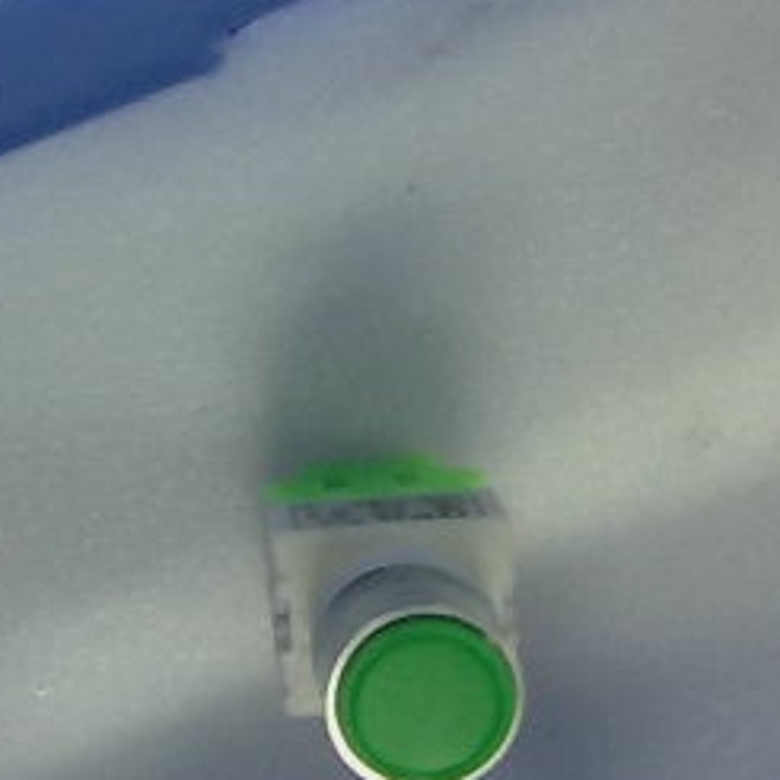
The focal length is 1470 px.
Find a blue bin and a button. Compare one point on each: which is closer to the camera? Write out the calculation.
Blue bin: pixel (33, 39), depth: about 15.2 cm
Button: pixel (418, 654), depth: about 24.2 cm
Compare the depths: 15.2 < 24.2
Closer: blue bin
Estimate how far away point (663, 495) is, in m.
0.300
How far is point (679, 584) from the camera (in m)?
0.304
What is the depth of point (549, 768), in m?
0.306
